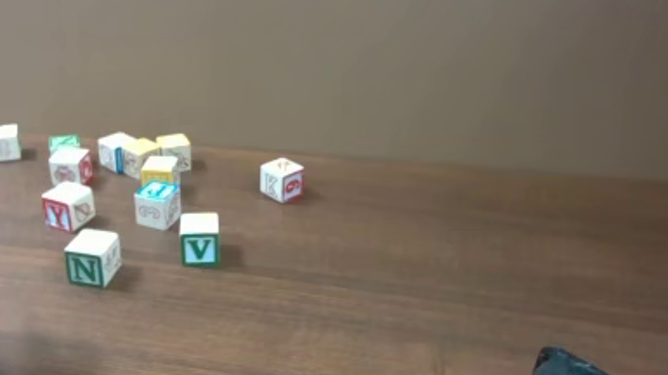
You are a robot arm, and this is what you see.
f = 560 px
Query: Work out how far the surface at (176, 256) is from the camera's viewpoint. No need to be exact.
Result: approx. 44 cm
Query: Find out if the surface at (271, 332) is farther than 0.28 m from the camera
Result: yes
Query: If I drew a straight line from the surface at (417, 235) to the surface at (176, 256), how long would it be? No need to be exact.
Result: approx. 21 cm
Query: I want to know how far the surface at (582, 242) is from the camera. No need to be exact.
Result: approx. 52 cm
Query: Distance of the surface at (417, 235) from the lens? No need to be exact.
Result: approx. 50 cm
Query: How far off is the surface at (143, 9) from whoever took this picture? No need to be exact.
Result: approx. 57 cm
